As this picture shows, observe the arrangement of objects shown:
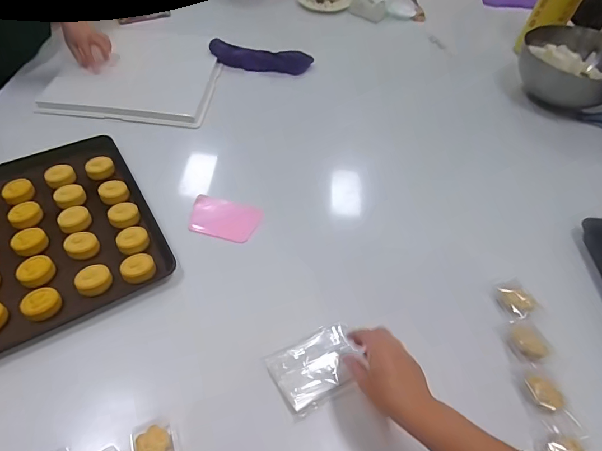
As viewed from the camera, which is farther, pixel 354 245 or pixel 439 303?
pixel 354 245

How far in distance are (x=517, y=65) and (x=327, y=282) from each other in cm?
81.0

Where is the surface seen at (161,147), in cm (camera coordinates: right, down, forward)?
(-41.9, -23.4, 113.5)

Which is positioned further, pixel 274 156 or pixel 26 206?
pixel 274 156

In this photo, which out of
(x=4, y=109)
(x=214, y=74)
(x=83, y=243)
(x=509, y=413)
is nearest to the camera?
(x=83, y=243)

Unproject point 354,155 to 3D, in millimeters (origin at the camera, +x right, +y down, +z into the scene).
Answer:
(152, -204, 1162)

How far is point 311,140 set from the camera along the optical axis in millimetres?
1190

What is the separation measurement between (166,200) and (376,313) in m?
0.716

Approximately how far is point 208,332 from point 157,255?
0.532 metres

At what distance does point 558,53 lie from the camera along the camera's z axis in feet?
3.535

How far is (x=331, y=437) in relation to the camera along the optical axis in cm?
52.7

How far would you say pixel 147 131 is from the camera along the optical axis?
1.100m

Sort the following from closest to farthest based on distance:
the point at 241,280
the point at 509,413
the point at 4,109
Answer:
1. the point at 4,109
2. the point at 509,413
3. the point at 241,280

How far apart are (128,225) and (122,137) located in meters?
0.504

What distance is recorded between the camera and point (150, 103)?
1.083 m

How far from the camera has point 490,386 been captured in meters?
0.973

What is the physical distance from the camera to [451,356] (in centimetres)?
104.7

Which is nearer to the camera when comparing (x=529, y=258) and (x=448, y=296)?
(x=529, y=258)

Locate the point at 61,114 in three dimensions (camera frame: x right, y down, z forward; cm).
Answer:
(-59.7, -27.8, 92.2)

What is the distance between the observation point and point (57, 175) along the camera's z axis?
717mm

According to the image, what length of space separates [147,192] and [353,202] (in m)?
0.622

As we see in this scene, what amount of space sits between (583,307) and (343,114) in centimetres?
72.8

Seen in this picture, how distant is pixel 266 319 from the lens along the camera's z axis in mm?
1164
